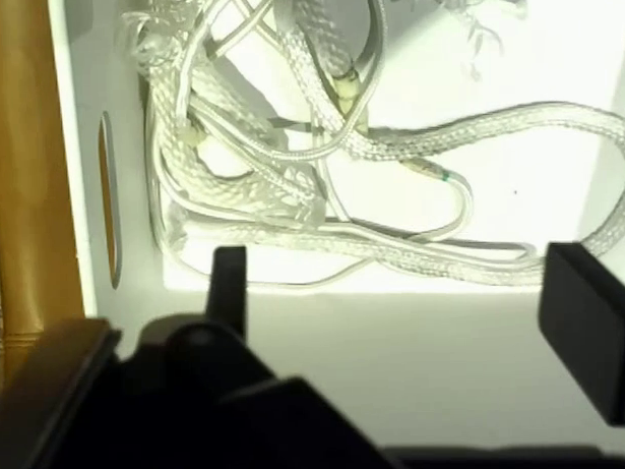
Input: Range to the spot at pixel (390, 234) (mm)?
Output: 512 mm.
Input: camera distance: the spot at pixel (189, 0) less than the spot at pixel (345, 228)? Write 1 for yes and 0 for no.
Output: 1
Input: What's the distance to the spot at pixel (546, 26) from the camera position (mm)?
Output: 447 mm.
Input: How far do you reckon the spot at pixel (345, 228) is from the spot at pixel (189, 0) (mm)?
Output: 182 mm.
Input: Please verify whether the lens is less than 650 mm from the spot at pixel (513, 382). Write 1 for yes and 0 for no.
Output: 1
